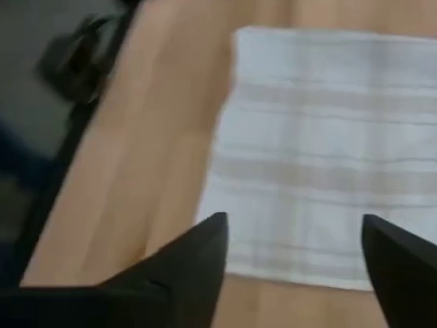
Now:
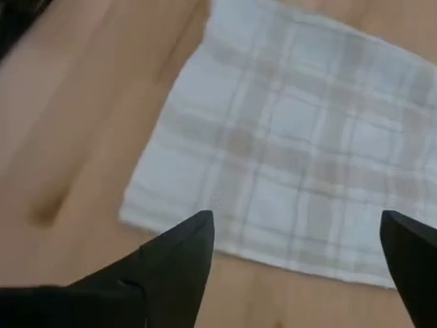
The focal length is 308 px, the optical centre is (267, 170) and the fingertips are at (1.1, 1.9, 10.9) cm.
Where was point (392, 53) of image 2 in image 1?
[425, 47]
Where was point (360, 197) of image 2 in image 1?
[419, 202]
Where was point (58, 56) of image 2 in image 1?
[118, 131]
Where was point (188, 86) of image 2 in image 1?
[229, 131]
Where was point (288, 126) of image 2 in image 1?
[329, 147]
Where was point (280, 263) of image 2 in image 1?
[348, 285]
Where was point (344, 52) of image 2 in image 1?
[372, 59]
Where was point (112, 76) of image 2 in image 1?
[164, 137]
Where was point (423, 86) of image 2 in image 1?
out of view
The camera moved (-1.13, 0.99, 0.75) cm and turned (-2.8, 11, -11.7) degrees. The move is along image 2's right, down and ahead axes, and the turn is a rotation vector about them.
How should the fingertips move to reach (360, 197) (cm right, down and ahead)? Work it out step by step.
In image 1: (419, 202)
Lens distortion: small
Corrected for the turn = (419, 202) rotated by (2.8, -11, 11.7) degrees = (344, 207)
Disparity in x = 344 − 360 = -16 px
Pixels from centre = 344 − 267 = 77 px
Depth = (focal length × move right − pixels from centre × move ahead) ÷ disparity = (308 × (-1.13) − 77 × 0.75) ÷ (-16) = (-348.04 − 57.75) ÷ (-16) = -405.79 ÷ (-16) = 25.4 cm
Right of the camera = (x − centre x) × depth ÷ focal length = (360 − 267) × 25.4 ÷ 308 = 7.7 cm
Down from the camera = (y − centre y) × depth ÷ focal length = (197 − 170) × 25.4 ÷ 308 = 2.2 cm
Offset = (right, down, depth) − fingertips = (7.7, 2.2, 25.4) − (1.1, 1.9, 10.9) = (6.6, 0.3, 14.5) cm
Would the fingertips close on that exact spot? no
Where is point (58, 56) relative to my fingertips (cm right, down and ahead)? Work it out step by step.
In image 1: (118, 131)
Lens distortion: small, but the shift is too small to rely on once the turn is undone
Estimated depth ≈ 24.9 cm
Right of the camera ≈ -17.1 cm
Down from the camera ≈ -9.3 cm
Offset = (right, down, depth) − fingertips = (-17.1, -9.3, 24.9) − (1.1, 1.9, 10.9) = (-18.2, -11.2, 14.0) cm
Would the fingertips close on that exact spot? no
